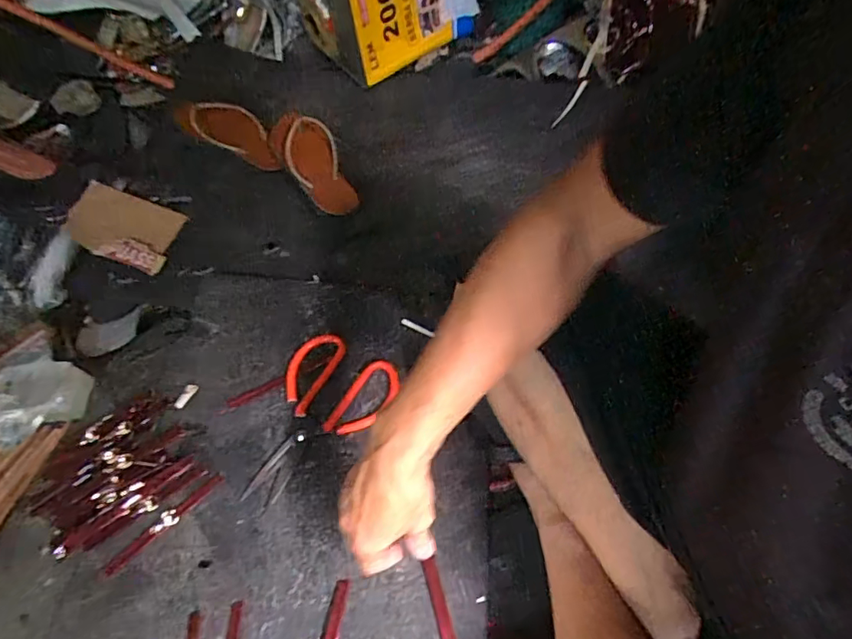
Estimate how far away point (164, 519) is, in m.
0.555
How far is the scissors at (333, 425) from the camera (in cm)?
60.8
